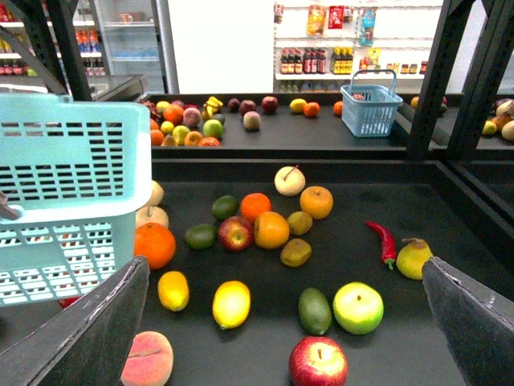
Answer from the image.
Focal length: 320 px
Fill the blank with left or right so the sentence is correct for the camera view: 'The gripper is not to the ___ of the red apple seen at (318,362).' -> right
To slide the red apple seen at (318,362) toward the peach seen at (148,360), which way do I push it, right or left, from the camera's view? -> left
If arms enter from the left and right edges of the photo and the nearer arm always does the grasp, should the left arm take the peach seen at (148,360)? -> yes
